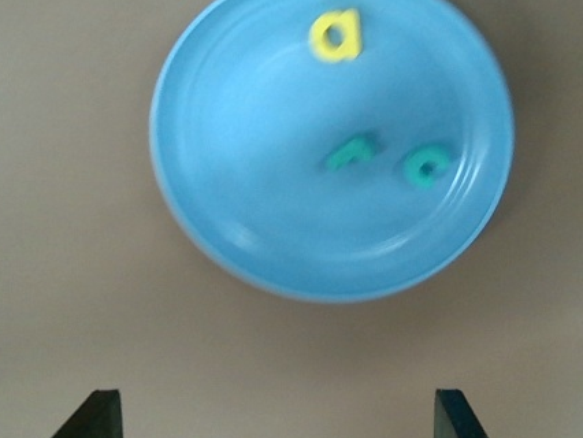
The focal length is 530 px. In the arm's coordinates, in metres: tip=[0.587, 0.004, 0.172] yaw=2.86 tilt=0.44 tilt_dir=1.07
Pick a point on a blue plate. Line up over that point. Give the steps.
Blue plate: pixel (331, 181)
Spot straight below the gripper: (323, 162)
Offset right in the image ≈ 0.005 m
Offset up in the image ≈ -0.012 m
Image right, in the arm's axes = (cos(yaw), sin(yaw)) = (cos(2.86), sin(2.86)) = (-0.961, 0.278)
Image up, in the arm's axes = (-sin(yaw), cos(yaw)) = (-0.278, -0.961)
Move = offset right × image right + offset up × image up = 0.005 × (-0.961, 0.278) + (-0.012) × (-0.278, -0.961) = (-0.001, 0.013) m
Target = tip + move = (0.587, 0.004) + (-0.001, 0.013) = (0.586, 0.017) m
Length of the move = √((-0.001)² + 0.013²) = 0.013 m
Lined up to begin with (within 0.02 m)? 0.013 < 0.02, so yes
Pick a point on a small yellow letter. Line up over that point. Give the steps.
Small yellow letter: pixel (334, 33)
Spot straight below the gripper: (323, 162)
Offset right in the image ≈ 0.006 m
Offset up in the image ≈ 0.074 m
Image right, in the arm's axes = (cos(yaw), sin(yaw)) = (cos(2.86), sin(2.86)) = (-0.961, 0.278)
Image up, in the arm's axes = (-sin(yaw), cos(yaw)) = (-0.278, -0.961)
Move = offset right × image right + offset up × image up = 0.006 × (-0.961, 0.278) + 0.074 × (-0.278, -0.961) = (-0.026, -0.069) m
Target = tip + move = (0.587, 0.004) + (-0.026, -0.069) = (0.561, -0.065) m
Length of the move = √((-0.026)² + (-0.069)²) = 0.074 m
Lined up to begin with (within 0.02 m)? 0.074 ≥ 0.02, so no
